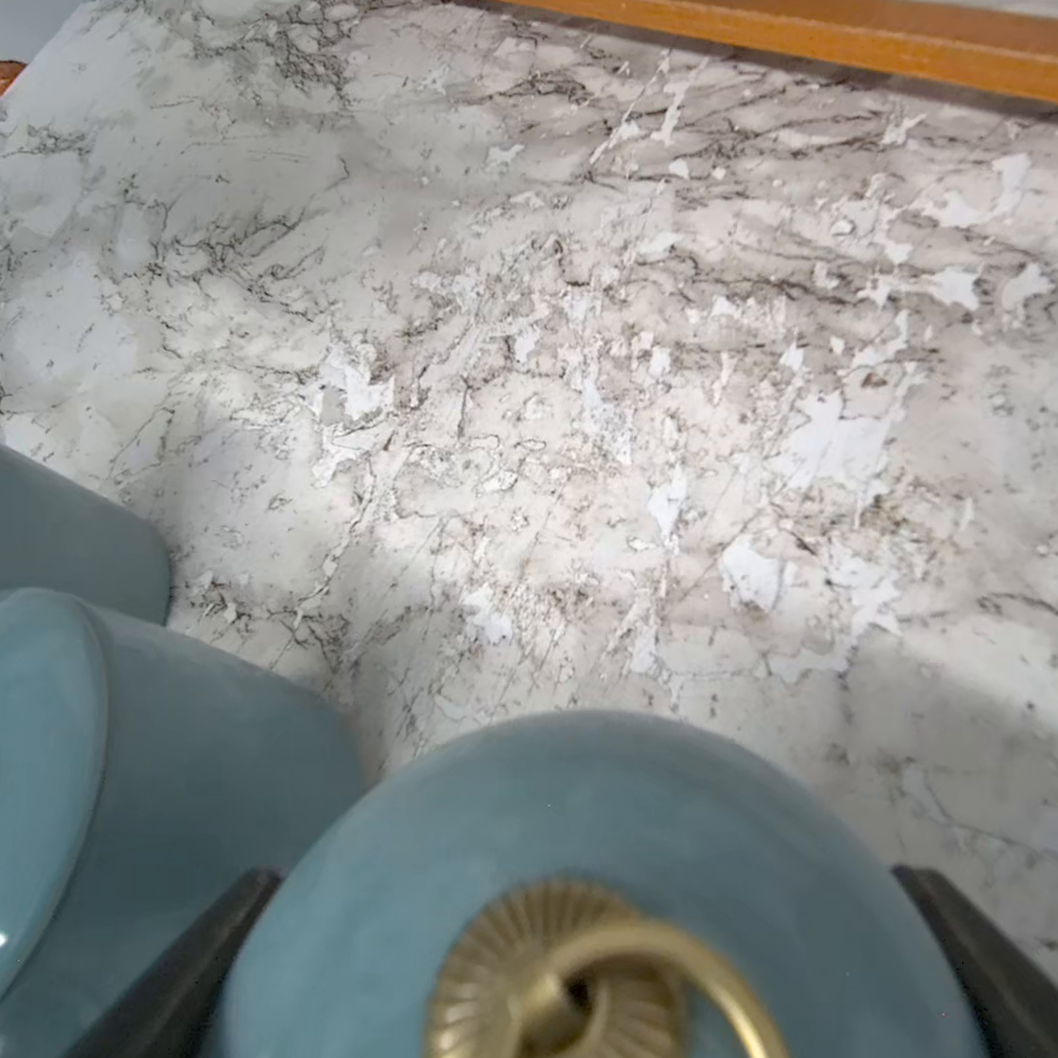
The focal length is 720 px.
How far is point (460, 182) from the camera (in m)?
0.267
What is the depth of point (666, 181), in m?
0.226
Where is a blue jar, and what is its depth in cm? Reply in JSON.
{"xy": [483, 939], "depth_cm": 6.1}
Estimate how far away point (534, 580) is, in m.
0.187
